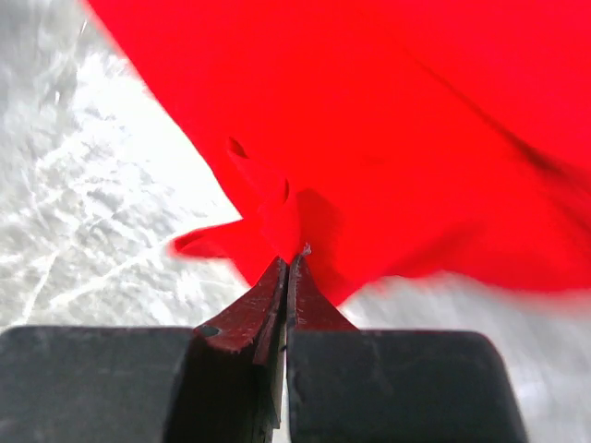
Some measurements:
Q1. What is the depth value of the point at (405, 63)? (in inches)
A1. 8.7 inches

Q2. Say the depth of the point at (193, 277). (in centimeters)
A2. 28.3 centimeters

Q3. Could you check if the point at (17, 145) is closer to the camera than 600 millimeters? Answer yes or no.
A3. yes

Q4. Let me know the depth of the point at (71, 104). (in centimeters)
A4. 27.8 centimeters

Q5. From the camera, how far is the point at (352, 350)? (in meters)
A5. 0.033 meters

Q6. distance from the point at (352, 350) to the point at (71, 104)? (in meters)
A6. 0.322 meters

